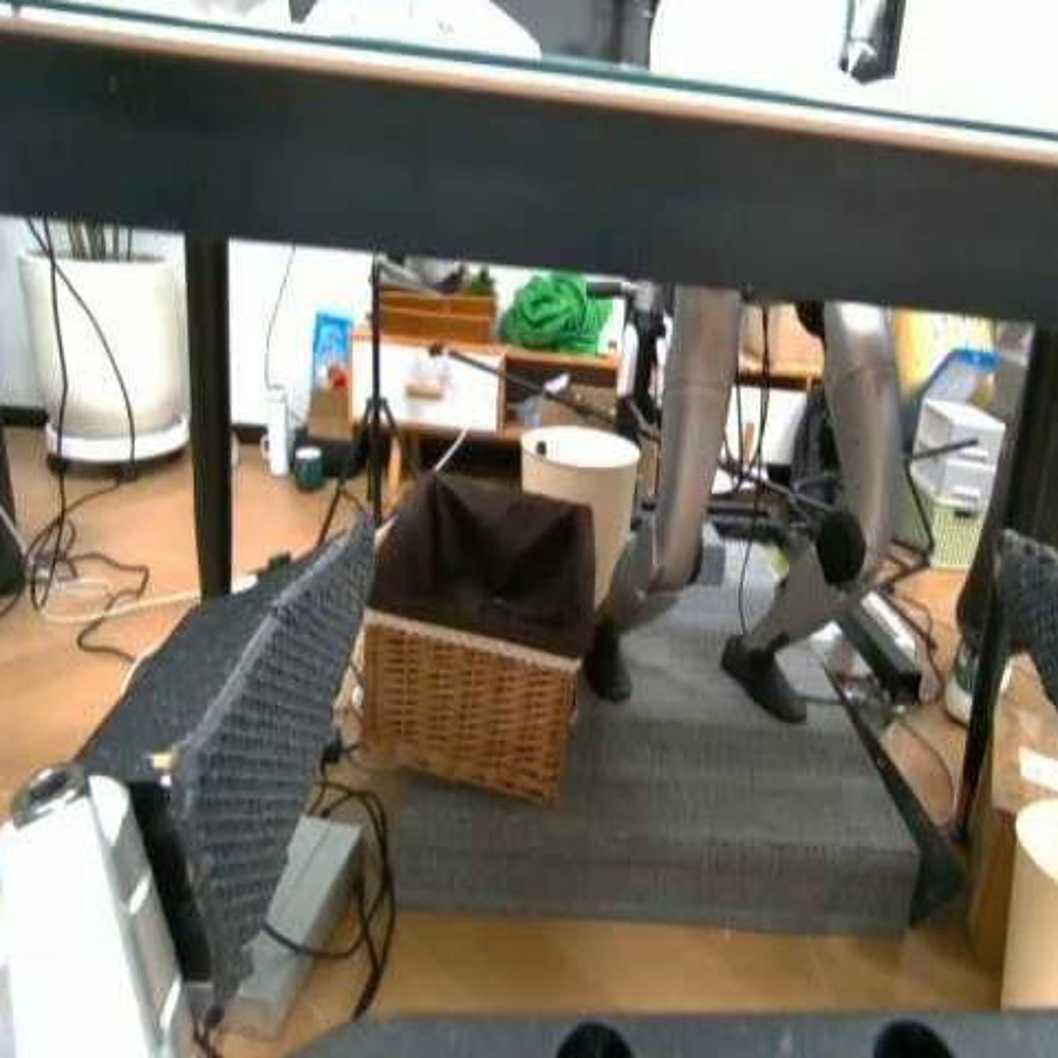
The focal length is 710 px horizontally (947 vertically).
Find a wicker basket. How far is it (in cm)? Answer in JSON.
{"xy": [463, 706], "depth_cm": 99.4}
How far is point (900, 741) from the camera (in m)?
1.478
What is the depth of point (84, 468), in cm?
218.4
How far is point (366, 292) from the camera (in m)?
2.470
